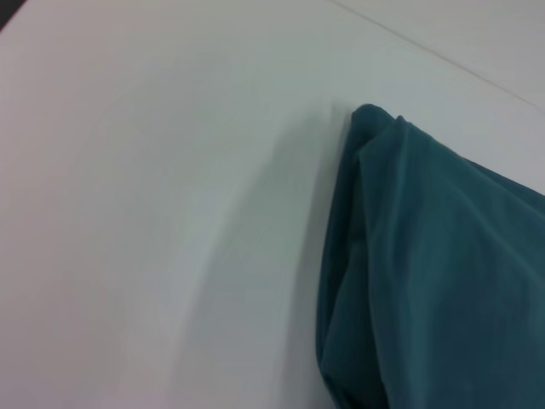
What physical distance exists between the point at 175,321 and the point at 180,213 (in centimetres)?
5.1

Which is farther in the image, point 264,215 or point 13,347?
point 264,215

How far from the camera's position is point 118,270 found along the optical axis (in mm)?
217

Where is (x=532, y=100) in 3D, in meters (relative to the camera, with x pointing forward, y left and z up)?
(0.409, -0.207, 0.084)

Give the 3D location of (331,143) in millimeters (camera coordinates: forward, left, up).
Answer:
(301, -38, 38)

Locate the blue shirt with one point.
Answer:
(426, 273)

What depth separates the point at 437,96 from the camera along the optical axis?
14.30 inches

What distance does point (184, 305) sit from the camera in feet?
0.725

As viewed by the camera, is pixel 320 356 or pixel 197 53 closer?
pixel 320 356

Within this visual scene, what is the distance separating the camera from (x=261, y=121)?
28.8cm

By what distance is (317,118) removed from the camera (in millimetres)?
307

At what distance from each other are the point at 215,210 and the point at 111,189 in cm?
4.9

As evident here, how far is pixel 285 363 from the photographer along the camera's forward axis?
0.227 metres

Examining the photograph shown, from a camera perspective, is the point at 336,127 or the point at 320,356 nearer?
the point at 320,356

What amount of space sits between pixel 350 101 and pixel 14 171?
0.197 metres

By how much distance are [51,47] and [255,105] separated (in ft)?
0.353

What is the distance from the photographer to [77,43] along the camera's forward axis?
0.265 m

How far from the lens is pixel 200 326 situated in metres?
0.219
